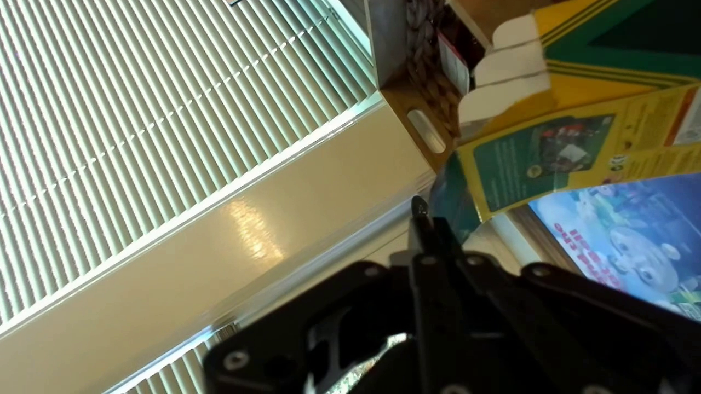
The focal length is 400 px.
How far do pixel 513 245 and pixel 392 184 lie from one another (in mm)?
189

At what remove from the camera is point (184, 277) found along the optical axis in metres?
0.586

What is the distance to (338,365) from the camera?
108 millimetres

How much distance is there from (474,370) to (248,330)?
51 millimetres

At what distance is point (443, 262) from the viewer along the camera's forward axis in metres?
0.125

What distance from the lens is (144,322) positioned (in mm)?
574

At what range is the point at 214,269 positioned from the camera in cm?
58.4

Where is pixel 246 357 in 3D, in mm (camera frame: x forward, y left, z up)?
(85, 23, -34)

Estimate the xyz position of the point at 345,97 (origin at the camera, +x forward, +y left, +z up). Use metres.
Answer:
(0.661, 0.013, 0.167)

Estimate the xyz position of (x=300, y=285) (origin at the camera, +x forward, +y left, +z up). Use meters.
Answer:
(0.613, 0.080, -0.133)

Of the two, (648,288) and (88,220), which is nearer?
(648,288)

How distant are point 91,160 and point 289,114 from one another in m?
0.352

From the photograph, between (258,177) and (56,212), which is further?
(56,212)

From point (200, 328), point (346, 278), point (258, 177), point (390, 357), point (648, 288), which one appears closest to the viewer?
point (390, 357)

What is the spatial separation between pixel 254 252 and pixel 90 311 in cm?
25.7

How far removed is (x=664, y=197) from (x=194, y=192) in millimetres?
597

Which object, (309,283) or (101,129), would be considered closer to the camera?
(309,283)

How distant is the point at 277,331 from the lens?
0.306 ft

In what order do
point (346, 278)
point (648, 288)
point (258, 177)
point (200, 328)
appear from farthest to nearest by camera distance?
point (258, 177)
point (200, 328)
point (648, 288)
point (346, 278)

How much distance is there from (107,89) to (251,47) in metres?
0.273

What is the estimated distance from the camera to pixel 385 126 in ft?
2.011

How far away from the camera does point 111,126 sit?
0.702m

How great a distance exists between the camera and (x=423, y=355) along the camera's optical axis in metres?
0.078
